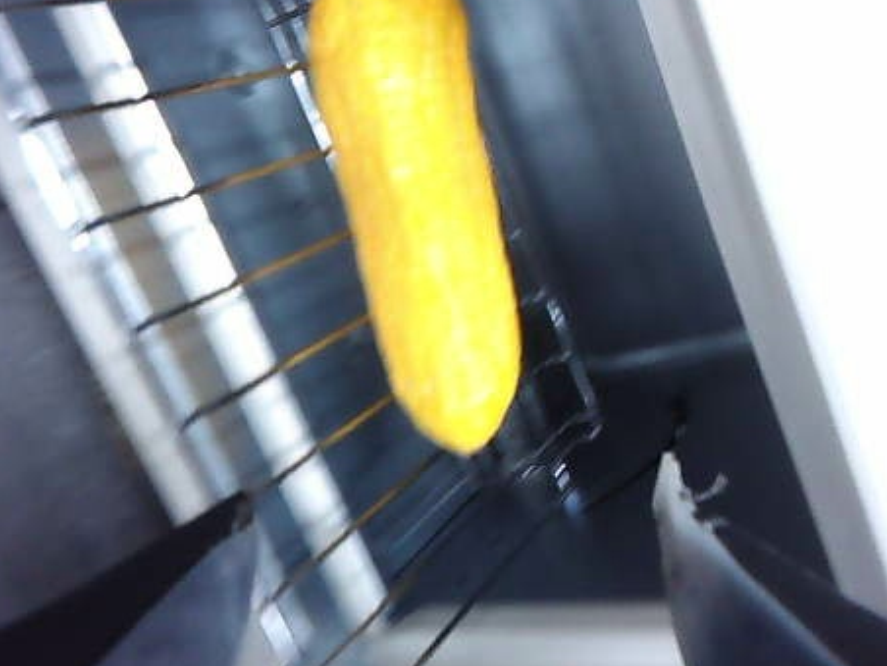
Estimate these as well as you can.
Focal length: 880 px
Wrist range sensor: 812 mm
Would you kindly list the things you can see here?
Yellow corn-like object, wire rack, dark compartment, gripper fingers
From the fingertips, how far forward (along the gripper axis) is the corn at (411, 189)? A rough figure will do.
Approximately 12 cm
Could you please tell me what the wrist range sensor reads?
812 mm
Along the gripper frame's vertical axis, how far is the corn at (411, 189) from where the gripper points? A rough figure will do.
3 cm up
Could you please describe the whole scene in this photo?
A yellow, corn-like object is on or just above a metal wire rack inside a dark compartment with a pale edge. The tips of two gripper fingers reach in from the lower left and lower right. The picture is somewhat blurry, with bright reflections on the metal.
